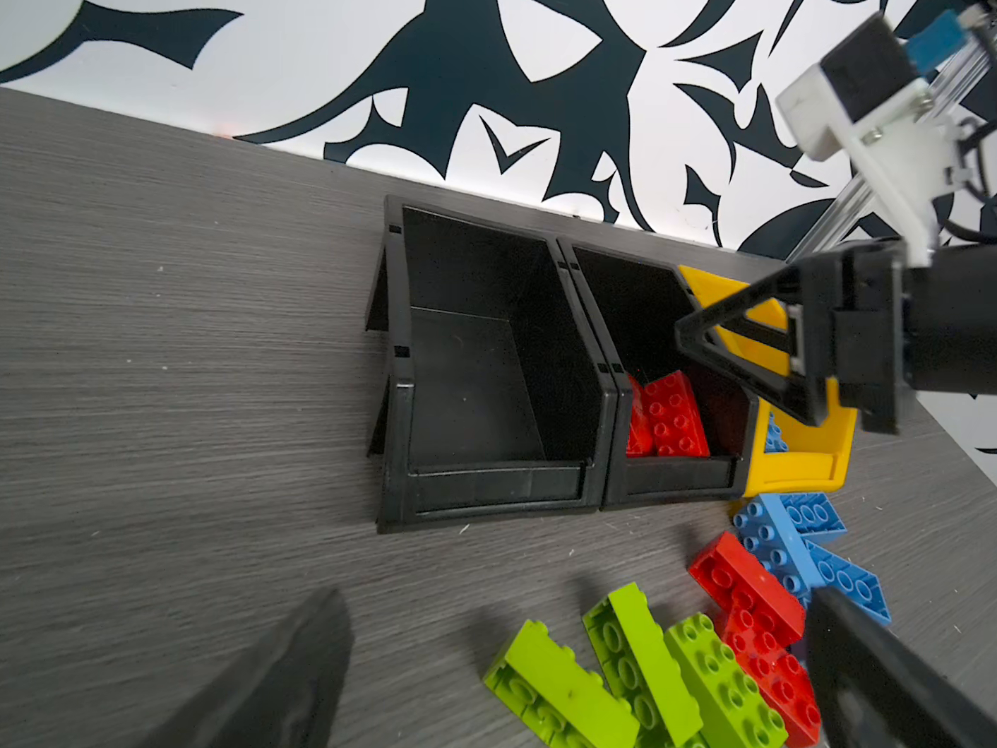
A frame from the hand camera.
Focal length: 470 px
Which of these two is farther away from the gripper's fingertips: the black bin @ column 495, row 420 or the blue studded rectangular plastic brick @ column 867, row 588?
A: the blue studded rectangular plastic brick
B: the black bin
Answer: A
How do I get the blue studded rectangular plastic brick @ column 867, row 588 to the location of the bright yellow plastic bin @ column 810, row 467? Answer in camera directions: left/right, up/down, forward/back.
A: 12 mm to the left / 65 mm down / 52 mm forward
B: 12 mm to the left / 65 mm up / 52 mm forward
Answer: B
